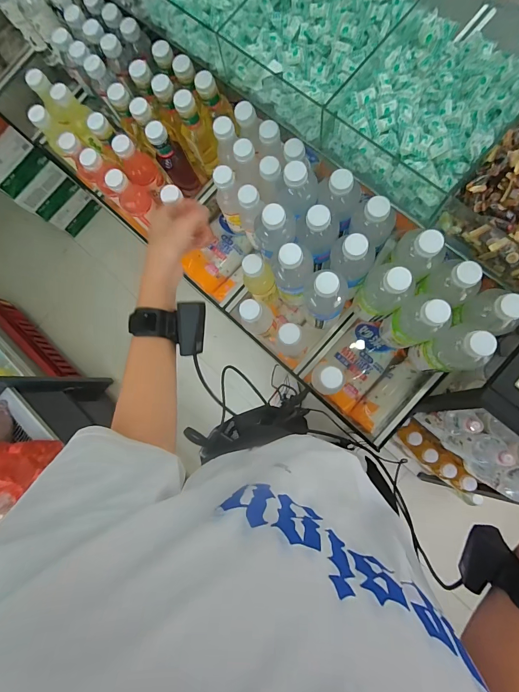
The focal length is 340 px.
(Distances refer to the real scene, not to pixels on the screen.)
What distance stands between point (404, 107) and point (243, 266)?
37.2cm

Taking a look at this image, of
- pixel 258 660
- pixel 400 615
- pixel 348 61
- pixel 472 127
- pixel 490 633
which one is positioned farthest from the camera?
pixel 348 61

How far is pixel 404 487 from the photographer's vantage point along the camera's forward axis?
1.428 m

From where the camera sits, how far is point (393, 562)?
323 mm

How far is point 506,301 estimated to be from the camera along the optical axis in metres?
0.514

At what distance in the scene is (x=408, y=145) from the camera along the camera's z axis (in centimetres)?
54.4

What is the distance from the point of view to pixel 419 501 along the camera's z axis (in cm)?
138.5

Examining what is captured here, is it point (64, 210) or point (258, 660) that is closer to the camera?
point (258, 660)

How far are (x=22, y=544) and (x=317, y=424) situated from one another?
3.476 feet

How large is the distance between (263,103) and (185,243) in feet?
1.267

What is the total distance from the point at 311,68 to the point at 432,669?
2.678ft

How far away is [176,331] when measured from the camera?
17.34 inches

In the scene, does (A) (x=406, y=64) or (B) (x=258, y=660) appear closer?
(B) (x=258, y=660)

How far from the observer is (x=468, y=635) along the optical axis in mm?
386

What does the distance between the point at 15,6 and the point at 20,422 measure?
1.139m

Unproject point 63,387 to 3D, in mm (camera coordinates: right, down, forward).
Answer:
(-786, 166, 1382)

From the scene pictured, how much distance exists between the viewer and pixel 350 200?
0.605 metres

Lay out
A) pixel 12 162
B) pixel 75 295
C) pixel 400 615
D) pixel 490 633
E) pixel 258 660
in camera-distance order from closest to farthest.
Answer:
1. pixel 258 660
2. pixel 400 615
3. pixel 490 633
4. pixel 12 162
5. pixel 75 295

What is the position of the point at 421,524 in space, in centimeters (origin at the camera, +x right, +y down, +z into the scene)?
(65.2, 71.6, 137.4)

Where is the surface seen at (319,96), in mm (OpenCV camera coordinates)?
(100, -416, 560)

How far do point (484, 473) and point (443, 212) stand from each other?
524mm

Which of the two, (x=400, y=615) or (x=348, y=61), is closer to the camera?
(x=400, y=615)

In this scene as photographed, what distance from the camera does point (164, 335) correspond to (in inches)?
17.06
